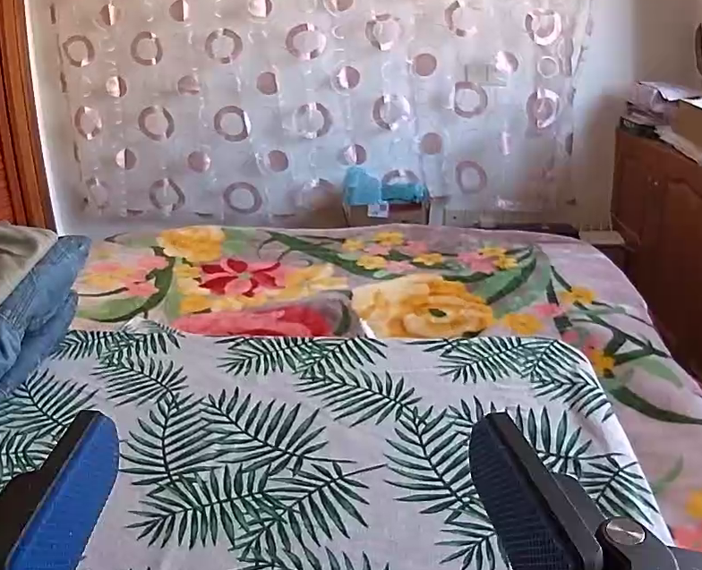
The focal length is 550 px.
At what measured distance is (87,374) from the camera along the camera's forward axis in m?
0.520

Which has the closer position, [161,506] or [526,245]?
[161,506]

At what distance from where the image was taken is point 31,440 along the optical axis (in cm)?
42.1

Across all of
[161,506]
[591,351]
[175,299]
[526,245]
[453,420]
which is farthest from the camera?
[526,245]

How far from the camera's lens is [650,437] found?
2.675 feet

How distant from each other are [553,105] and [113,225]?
210.0 centimetres

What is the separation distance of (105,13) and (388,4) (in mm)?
1238

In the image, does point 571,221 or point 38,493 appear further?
point 571,221

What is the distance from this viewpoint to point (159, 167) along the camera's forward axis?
239.7 cm

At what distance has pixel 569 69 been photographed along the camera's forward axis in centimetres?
214.2

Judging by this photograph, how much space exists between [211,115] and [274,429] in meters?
2.095

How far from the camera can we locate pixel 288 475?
39.6 centimetres

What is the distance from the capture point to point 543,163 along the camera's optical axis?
7.581ft

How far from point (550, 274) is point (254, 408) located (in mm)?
1085

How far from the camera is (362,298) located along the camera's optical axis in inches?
50.11

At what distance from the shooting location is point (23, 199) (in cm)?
140.0

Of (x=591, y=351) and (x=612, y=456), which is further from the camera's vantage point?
(x=591, y=351)

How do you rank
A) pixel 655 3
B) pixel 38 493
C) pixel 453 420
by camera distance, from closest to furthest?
pixel 38 493
pixel 453 420
pixel 655 3

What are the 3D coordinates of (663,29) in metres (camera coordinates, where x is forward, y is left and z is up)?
(2.043, -1.428, 1.119)

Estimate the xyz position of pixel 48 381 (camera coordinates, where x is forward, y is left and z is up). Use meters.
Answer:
(0.505, 0.305, -0.100)

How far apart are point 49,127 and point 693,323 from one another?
285.4 cm

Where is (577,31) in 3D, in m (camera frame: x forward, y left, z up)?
(2.070, -0.982, 1.057)

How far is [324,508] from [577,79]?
2308 mm
